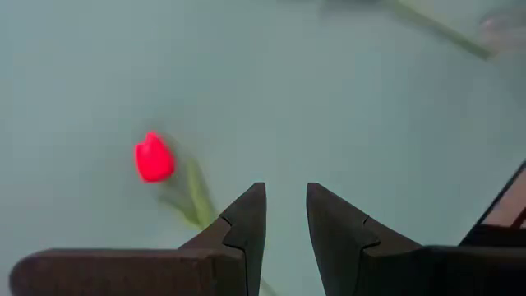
the red tulip side relative to gripper (left/right): left
the red tulip approach-axis distance ahead of gripper (millimeters): 137
